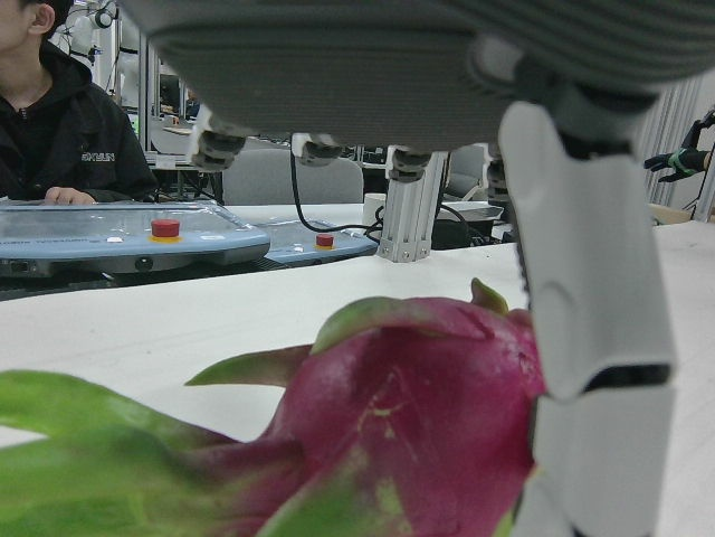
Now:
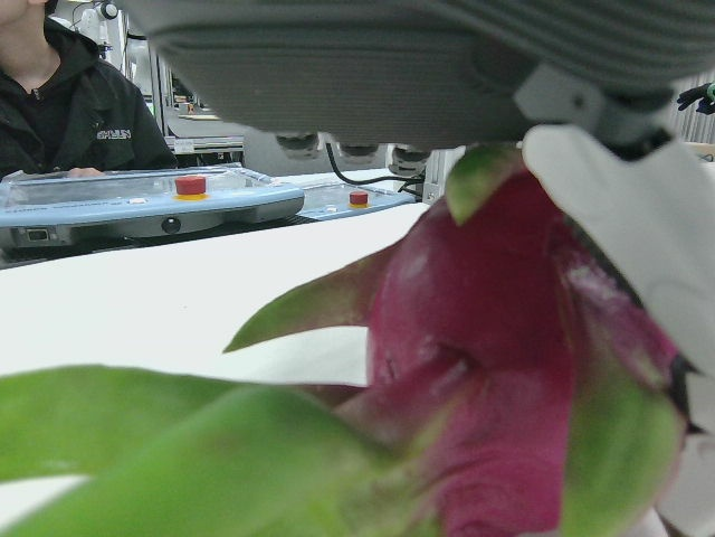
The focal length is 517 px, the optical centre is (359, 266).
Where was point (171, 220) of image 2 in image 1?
[144, 260]
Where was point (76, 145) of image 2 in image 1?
[59, 165]
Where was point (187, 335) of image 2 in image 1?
[148, 380]
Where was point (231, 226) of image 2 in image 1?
[202, 266]
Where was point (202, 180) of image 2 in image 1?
[176, 225]
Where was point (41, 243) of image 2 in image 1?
[22, 274]
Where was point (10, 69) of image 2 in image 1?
[3, 89]
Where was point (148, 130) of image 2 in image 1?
[131, 155]
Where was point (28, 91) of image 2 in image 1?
[16, 109]
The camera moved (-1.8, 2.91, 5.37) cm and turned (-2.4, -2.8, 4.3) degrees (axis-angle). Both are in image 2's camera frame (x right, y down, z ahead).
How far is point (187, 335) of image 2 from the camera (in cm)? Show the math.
Same point in image 1: (148, 380)
Lens distortion: small
Without the rotation = (148, 380) rotated by (2.4, 2.8, -4.3) degrees = (187, 370)
Shift in y = 370 − 335 = 35 px
Pixels from centre = 370 − 266 = 104 px
Depth = (focal length × move down − pixels from centre × move ahead) ÷ shift = (517 × 2.91 − 104 × 5.37) ÷ 35 = (1504.47 − 558.48) ÷ 35 = 945.99 ÷ 35 = 27.0 cm
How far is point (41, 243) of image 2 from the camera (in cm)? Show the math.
Same point in image 1: (22, 274)
Lens distortion: small
Without the rotation = (22, 274) rotated by (2.4, 2.8, -4.3) degrees = (58, 276)
Shift in y = 276 − 243 = 33 px
Pixels from centre = 276 − 266 = 10 px
Depth = (focal length × move down − pixels from centre × move ahead) ÷ shift = (517 × 2.91 − 10 × 5.37) ÷ 33 = (1504.47 − 53.7) ÷ 33 = 1450.77 ÷ 33 = 44.0 cm
